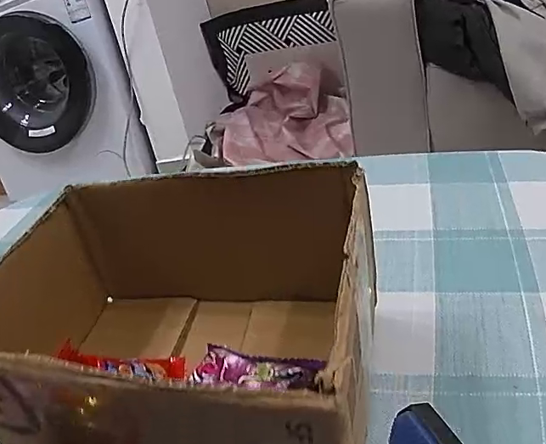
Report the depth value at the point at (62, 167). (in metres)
1.914 metres

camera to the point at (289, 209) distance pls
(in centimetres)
32.8 centimetres

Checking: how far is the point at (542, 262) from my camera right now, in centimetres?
37.5 centimetres

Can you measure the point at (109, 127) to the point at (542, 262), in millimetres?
1671 millimetres

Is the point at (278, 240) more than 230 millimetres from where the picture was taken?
yep

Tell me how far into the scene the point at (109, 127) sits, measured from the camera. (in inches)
70.8 inches

